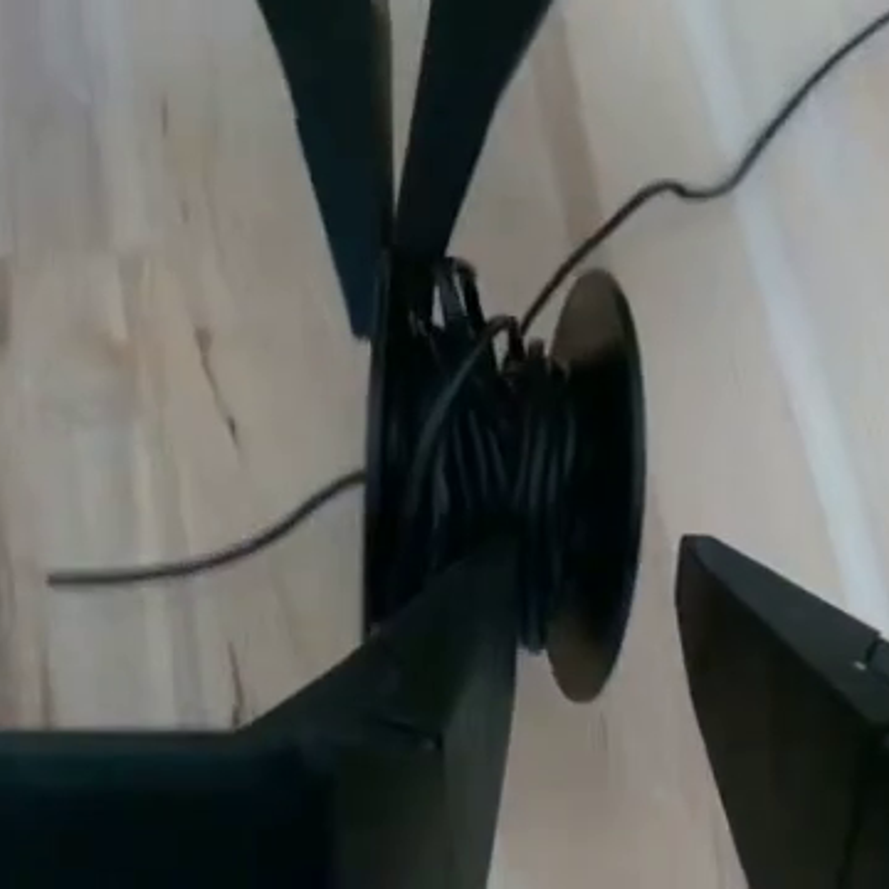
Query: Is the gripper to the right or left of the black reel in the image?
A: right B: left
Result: A
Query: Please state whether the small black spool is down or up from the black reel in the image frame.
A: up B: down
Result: B
